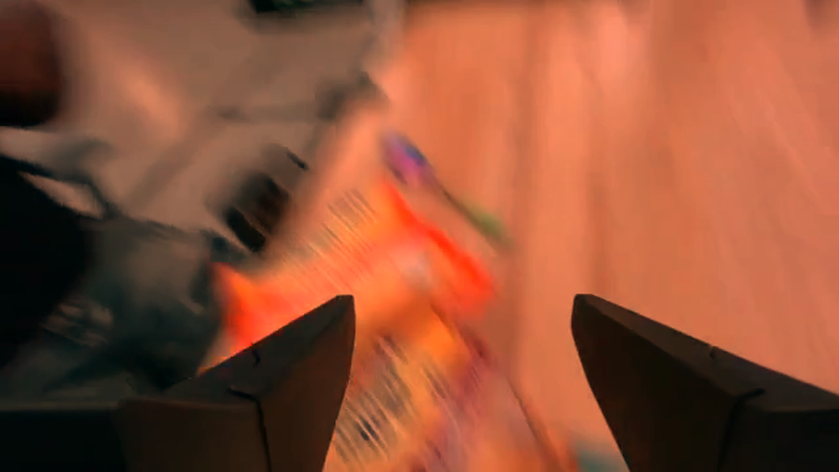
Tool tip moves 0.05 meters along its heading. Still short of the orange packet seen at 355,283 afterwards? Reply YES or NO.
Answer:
YES
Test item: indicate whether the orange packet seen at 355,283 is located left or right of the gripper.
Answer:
left
